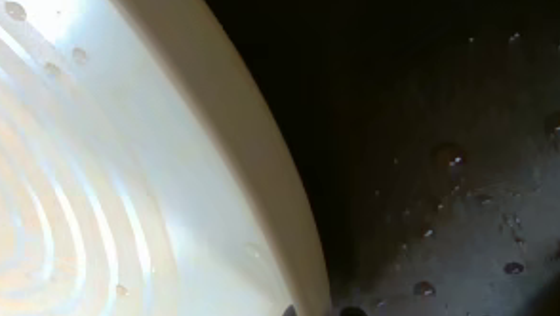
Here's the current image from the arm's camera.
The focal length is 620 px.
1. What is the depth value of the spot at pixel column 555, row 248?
That's 3.3 inches.
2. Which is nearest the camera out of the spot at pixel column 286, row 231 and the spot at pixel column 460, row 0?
It looks like the spot at pixel column 460, row 0 is nearer.
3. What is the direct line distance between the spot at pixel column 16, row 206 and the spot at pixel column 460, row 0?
Somewhere around 3.5 inches.
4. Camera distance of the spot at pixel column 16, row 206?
Its depth is about 4.6 inches.
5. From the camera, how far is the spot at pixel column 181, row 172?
Close to 3.7 inches.
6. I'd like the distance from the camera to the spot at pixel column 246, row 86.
It's roughly 3.4 inches from the lens.
